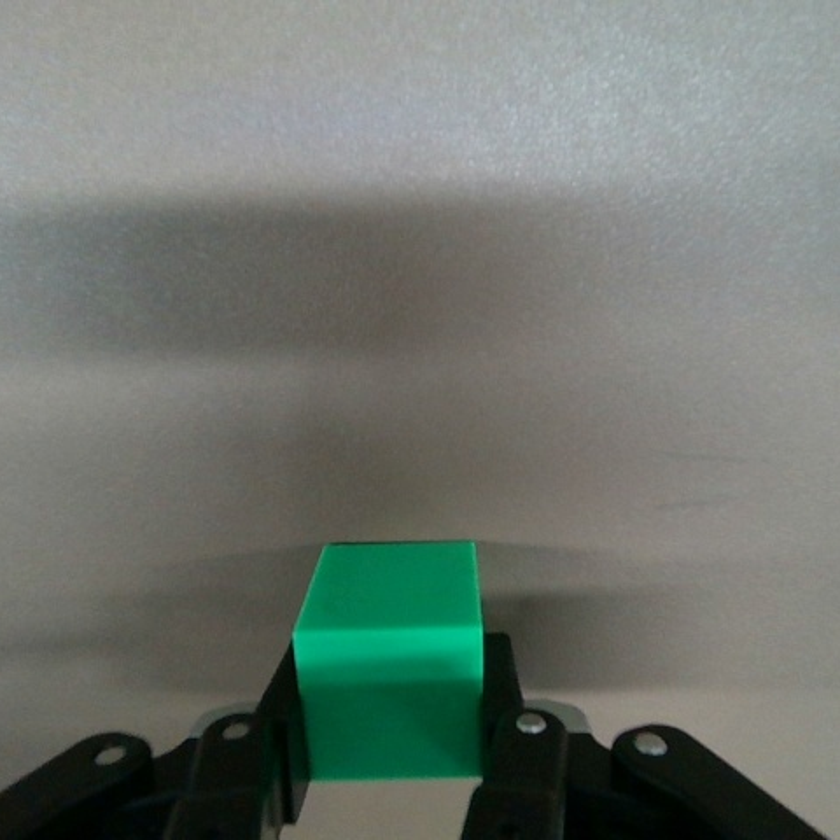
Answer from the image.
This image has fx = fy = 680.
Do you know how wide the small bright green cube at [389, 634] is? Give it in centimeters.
3.4 cm

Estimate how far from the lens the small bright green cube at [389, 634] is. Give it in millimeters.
123 mm

